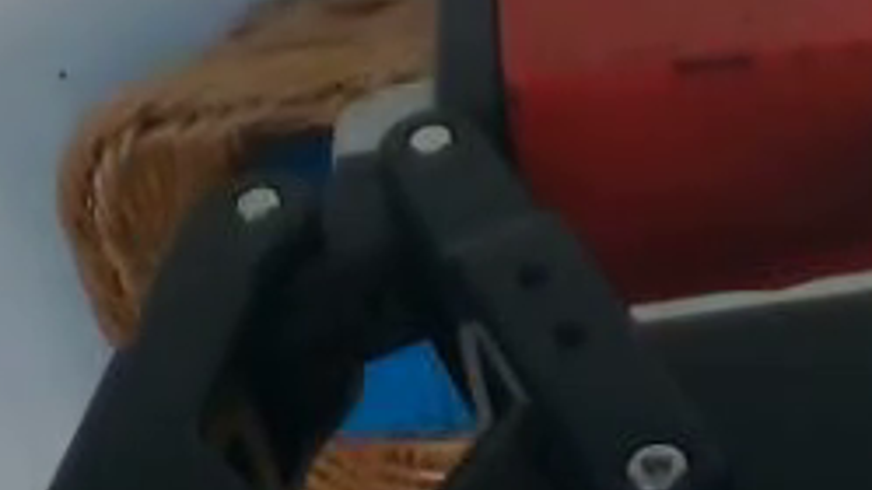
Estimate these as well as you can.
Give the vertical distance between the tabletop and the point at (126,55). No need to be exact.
About 0 inches.

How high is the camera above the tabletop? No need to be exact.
About 15 inches.

